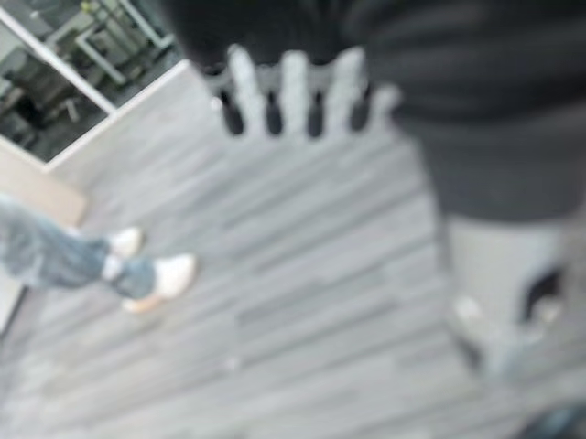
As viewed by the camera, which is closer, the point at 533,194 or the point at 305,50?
the point at 533,194

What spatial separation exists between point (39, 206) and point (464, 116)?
4.970 feet

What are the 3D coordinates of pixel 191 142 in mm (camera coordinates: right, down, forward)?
(-419, -366, 1121)

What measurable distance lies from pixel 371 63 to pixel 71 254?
28.24 inches

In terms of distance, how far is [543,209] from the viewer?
8.9 centimetres

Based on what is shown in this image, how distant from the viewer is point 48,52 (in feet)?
5.861

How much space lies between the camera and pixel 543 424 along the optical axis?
321 mm

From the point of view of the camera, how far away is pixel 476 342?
0.192 metres

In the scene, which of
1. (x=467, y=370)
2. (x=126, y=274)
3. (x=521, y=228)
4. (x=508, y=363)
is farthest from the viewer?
(x=126, y=274)

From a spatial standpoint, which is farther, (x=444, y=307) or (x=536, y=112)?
(x=444, y=307)

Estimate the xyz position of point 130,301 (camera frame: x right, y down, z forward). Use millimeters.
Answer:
(-436, 170, 743)

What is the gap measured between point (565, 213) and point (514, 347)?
0.358 ft

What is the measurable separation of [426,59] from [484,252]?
0.068 meters

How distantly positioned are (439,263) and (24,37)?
8.626 ft

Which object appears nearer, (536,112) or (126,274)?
(536,112)

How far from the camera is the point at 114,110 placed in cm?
185.8

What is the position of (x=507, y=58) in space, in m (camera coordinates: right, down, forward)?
(0.045, -0.039, 0.062)

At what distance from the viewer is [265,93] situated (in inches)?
5.38

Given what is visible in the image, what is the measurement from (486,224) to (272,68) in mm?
100

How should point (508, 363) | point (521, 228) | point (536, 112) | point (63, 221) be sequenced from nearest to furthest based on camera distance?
point (536, 112) → point (521, 228) → point (508, 363) → point (63, 221)

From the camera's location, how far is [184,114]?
1.296 metres

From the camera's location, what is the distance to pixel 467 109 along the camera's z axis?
69mm

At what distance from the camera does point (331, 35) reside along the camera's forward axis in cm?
9.5
